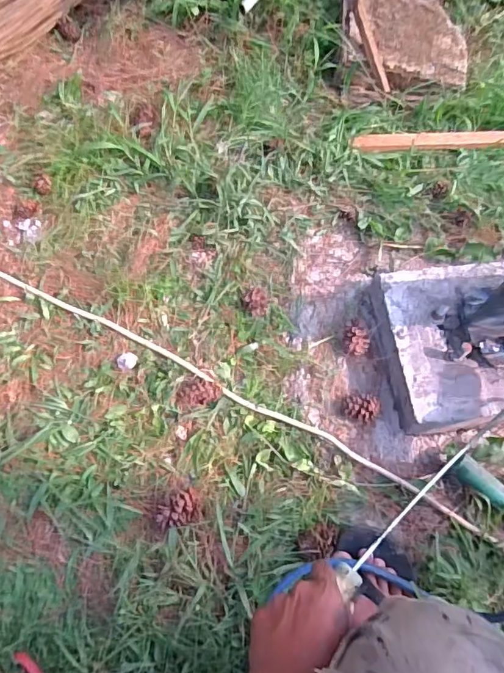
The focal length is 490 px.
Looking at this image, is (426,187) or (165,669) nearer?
(165,669)

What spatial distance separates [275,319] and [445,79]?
0.63 metres

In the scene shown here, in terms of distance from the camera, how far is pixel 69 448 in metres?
0.70

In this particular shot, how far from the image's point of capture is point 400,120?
3.173 feet

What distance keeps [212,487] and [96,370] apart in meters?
0.25

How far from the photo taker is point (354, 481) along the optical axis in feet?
2.28

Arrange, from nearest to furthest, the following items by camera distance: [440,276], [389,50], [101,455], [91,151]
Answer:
[101,455] → [440,276] → [91,151] → [389,50]

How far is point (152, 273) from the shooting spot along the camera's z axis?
2.678 feet

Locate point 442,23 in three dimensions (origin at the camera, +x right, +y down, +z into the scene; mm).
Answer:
(407, -669, 1039)

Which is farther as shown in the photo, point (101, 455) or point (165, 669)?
point (101, 455)

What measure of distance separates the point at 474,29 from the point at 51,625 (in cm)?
141.6

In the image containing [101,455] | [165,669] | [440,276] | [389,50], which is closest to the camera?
[165,669]

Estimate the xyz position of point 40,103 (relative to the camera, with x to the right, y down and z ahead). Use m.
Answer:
(-0.409, -0.450, 0.939)

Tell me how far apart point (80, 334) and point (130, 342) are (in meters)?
0.08

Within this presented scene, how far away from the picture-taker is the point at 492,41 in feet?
3.63

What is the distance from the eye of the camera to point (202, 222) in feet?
2.85

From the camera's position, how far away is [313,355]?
777 mm

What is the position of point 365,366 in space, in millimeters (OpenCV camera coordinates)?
(179, 48, 768)

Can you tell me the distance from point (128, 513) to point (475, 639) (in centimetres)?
53.3

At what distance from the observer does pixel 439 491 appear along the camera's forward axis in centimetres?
70.0

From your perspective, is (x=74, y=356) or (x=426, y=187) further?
(x=426, y=187)

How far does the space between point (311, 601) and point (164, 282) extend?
1.778 ft

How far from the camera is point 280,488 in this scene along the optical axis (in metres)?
0.70
